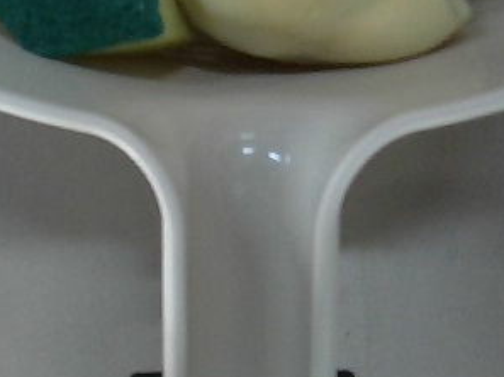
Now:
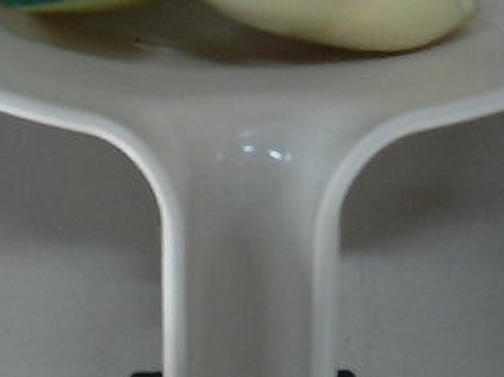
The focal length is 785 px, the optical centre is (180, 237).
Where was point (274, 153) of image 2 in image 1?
[273, 155]
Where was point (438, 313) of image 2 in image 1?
[438, 307]
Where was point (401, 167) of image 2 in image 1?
[401, 162]
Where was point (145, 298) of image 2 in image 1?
[146, 292]
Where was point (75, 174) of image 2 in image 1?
[77, 169]
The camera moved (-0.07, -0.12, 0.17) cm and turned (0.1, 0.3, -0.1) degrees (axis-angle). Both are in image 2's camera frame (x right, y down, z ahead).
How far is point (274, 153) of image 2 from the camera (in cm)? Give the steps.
In image 1: (273, 155)
Lens distortion: small
Without the rotation = (273, 155) rotated by (-0.1, -0.3, 0.1) degrees = (269, 157)
Shift in x = 269 - 274 = -5 px, too small to triangulate
Estimated depth ~ 14.1 cm
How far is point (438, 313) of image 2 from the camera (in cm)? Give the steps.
In image 1: (438, 307)
Lens distortion: small
Without the rotation = (438, 307) rotated by (-0.1, -0.3, 0.1) degrees = (433, 309)
Shift in x = 433 - 438 = -5 px, too small to triangulate
Estimated depth ~ 20.7 cm
